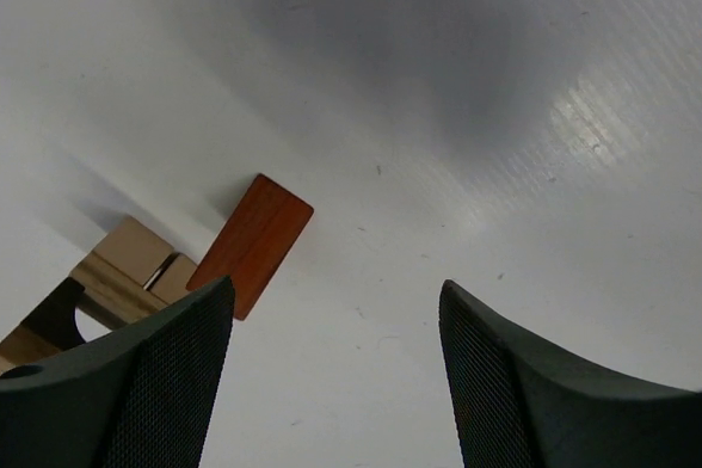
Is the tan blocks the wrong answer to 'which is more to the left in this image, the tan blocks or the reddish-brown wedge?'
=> No
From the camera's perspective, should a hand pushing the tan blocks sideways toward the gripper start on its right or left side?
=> Left
